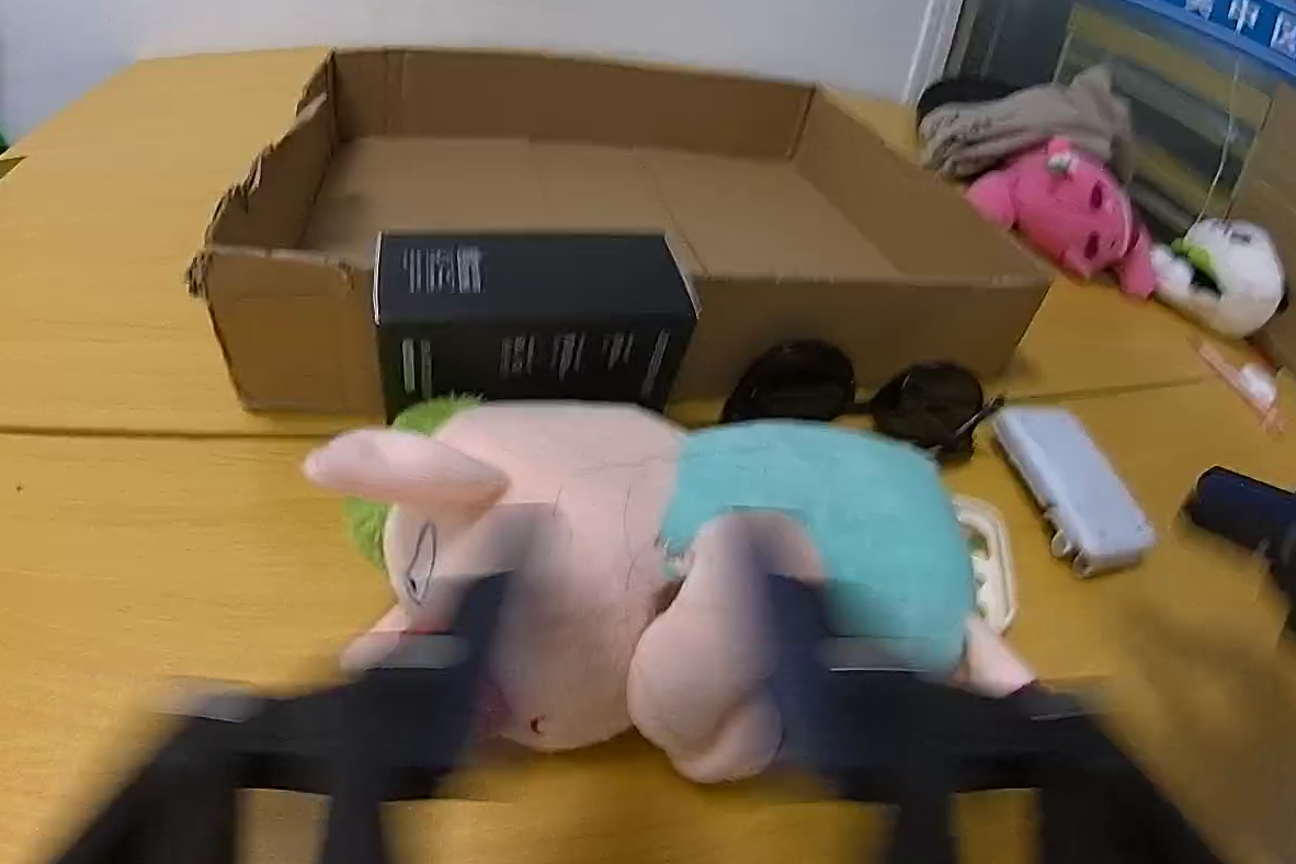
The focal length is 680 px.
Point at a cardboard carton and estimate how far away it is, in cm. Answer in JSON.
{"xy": [799, 227], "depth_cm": 46.9}
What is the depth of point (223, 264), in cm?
21.4
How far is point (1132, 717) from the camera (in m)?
0.188
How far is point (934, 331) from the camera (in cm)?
31.4
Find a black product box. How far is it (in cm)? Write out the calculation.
Pixel: (489, 316)
Opposite edges: (376, 325), (696, 316)
Size in pixels = √((696 − 376)² + (325 − 316)²) = 320 px
Physical size ≈ 9.7 cm
Distance from the camera = focal length × physical size / size in pixels = 680 × 9.7 / 320 = 20.6 cm
